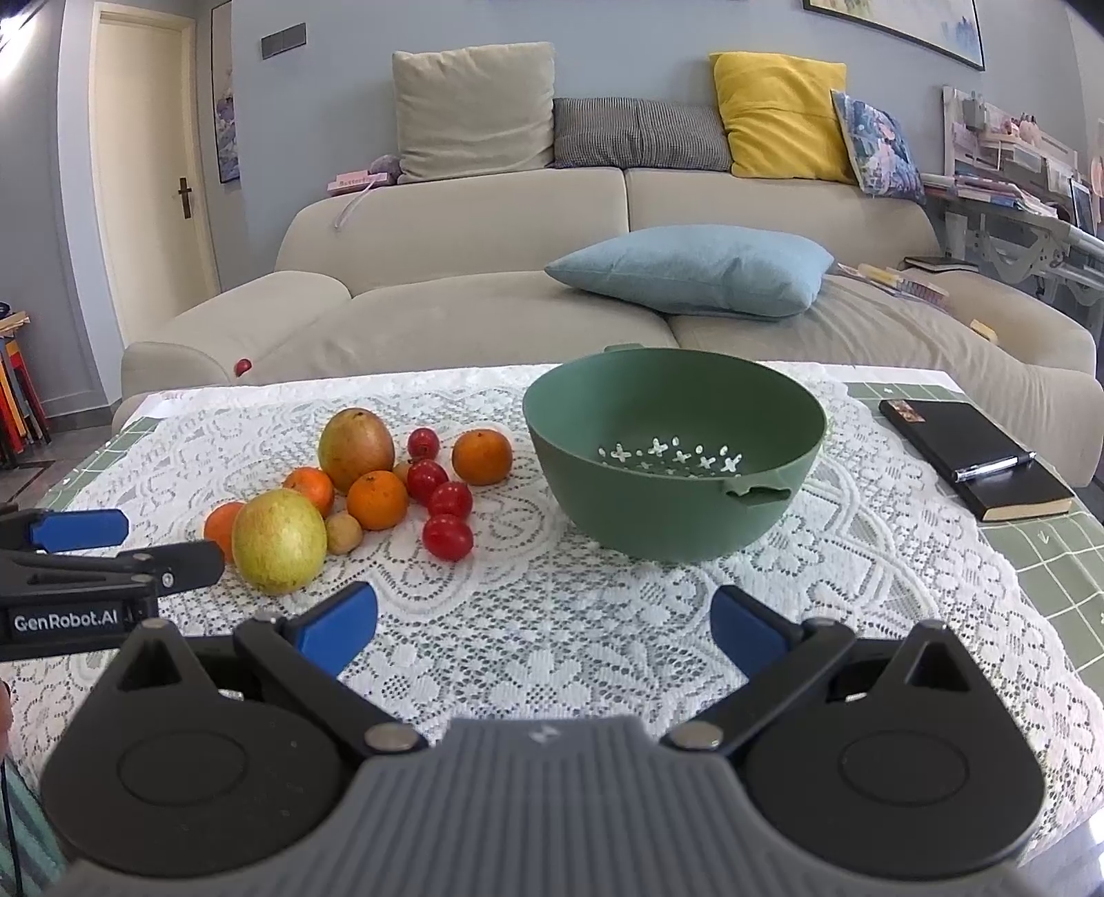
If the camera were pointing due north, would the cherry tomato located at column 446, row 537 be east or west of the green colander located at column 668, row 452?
West.
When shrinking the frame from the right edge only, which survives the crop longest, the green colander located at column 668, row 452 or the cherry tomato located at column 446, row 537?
The cherry tomato.
